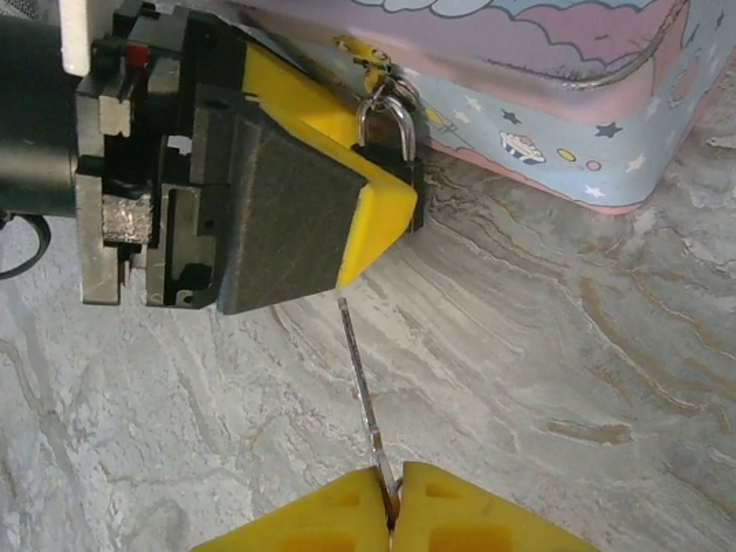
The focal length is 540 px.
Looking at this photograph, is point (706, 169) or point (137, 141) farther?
point (706, 169)

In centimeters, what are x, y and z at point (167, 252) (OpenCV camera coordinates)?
(-5.0, -0.6, 13.5)

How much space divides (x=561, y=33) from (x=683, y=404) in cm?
10.9

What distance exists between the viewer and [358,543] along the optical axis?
0.219ft

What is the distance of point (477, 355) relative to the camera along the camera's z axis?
186 millimetres

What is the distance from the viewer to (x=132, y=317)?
0.921ft

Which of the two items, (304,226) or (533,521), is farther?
(304,226)

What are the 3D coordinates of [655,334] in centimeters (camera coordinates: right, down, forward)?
(8.9, 1.8, 16.1)

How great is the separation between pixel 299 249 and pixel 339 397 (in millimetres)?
79

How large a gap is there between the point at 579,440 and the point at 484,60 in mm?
114

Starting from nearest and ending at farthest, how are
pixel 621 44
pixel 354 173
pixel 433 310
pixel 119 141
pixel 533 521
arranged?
pixel 533 521
pixel 621 44
pixel 119 141
pixel 354 173
pixel 433 310

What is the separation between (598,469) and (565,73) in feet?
0.373

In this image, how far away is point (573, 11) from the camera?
0.379ft

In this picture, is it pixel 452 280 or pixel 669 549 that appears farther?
pixel 452 280

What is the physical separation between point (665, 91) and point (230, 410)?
19.5cm

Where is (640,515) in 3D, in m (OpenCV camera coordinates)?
(0.078, 0.069, 0.147)

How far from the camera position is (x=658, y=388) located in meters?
0.156

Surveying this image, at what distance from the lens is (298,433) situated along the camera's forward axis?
211mm

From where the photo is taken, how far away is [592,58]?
112mm

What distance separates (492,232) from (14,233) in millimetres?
329

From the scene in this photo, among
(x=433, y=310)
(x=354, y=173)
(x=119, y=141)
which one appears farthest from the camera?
(x=433, y=310)

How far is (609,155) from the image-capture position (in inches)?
5.34

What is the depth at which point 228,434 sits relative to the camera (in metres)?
0.227
